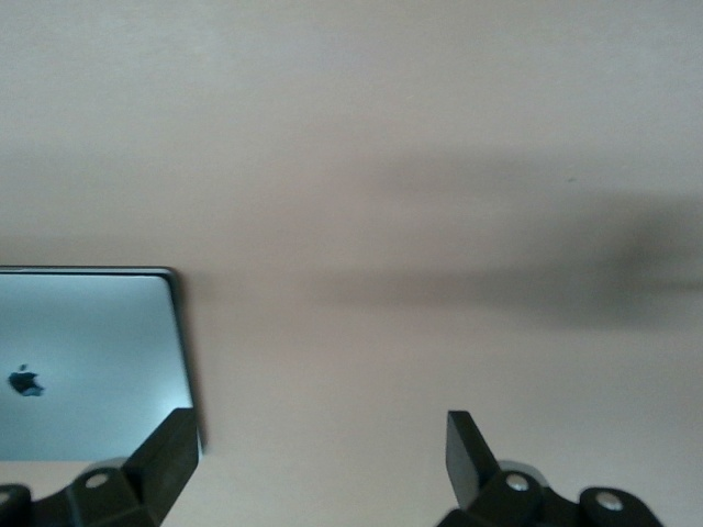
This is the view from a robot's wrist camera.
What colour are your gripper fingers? My gripper fingers are black.
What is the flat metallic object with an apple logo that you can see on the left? It looks like an Apple device, such as a laptop or tablet.
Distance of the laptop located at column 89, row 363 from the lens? approx. 38.7 centimetres
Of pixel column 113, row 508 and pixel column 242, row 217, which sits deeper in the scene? pixel column 242, row 217
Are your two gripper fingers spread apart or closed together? Spread apart
